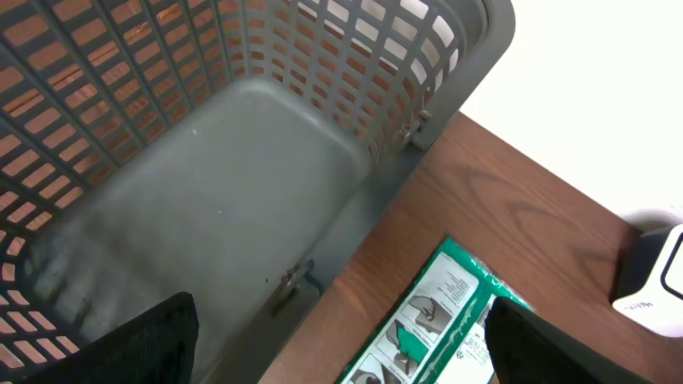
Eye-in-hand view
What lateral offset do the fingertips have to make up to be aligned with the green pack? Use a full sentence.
Relative to the jaws, the side-to-side position of the green pack is 9.2 cm to the right.
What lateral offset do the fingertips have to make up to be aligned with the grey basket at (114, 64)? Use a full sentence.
Relative to the jaws, the side-to-side position of the grey basket is 20.9 cm to the left.
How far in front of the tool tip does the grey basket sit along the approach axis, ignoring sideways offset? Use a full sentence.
In the gripper's forward direction, the gap from the tips to the grey basket measures 26.1 cm.
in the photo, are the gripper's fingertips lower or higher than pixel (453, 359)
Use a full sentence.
In the photo, the gripper's fingertips appear higher than pixel (453, 359).
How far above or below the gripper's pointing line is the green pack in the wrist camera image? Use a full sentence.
In the tool frame, the up-or-down offset from the tool line to the green pack is 26.0 cm down.
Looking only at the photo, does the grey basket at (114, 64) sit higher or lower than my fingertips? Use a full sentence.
In the photo, the grey basket at (114, 64) appears higher than the fingertips.
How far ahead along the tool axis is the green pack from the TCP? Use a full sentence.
The green pack lies ahead of the gripper tips, along the gripper axis, by 20.4 cm.
